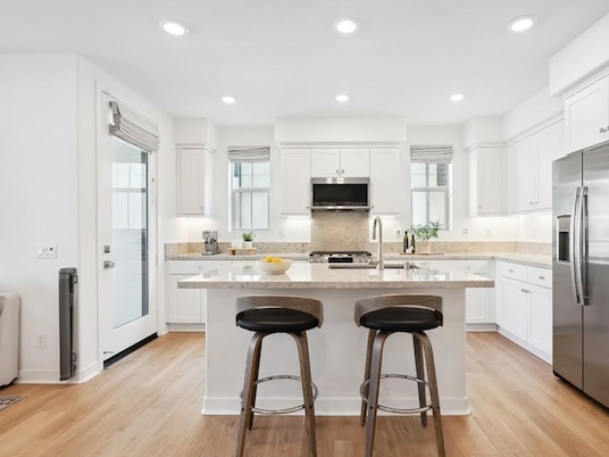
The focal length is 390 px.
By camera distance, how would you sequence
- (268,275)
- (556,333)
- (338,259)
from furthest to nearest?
1. (338,259)
2. (556,333)
3. (268,275)

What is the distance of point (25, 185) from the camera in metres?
3.22

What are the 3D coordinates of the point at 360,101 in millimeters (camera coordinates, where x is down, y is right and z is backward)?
(-1390, 622, -4299)

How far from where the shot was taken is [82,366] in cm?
324

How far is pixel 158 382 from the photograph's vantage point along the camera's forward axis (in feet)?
10.5

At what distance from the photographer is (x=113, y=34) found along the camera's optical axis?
2892 mm

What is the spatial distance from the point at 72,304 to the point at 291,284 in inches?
77.0

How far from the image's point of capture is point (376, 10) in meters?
2.52

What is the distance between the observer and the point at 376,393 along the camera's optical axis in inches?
77.2

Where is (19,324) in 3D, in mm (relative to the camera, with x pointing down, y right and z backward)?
(764, -2259, -3200)

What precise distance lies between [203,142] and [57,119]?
1981mm

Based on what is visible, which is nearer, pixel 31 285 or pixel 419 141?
pixel 31 285

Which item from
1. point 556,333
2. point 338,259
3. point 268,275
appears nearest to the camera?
point 268,275

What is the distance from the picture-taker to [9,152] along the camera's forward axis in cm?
324

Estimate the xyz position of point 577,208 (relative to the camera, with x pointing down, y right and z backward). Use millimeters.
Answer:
(-139, 1910, -2677)

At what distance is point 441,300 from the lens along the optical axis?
2120mm

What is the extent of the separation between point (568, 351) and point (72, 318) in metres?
3.82

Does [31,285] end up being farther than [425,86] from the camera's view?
No

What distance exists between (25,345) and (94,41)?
2.42 m

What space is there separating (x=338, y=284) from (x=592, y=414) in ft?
6.33

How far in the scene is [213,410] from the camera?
102 inches

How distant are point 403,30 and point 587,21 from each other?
1.22 m

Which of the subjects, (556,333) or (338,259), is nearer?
(556,333)
